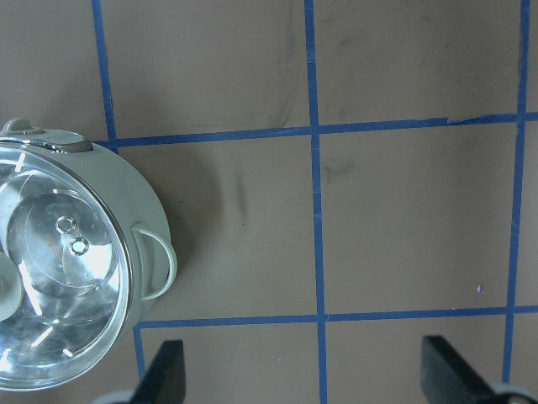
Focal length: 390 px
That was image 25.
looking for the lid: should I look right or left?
left
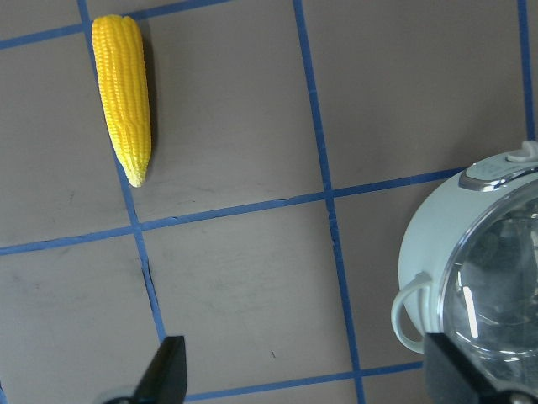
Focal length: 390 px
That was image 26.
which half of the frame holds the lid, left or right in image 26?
right
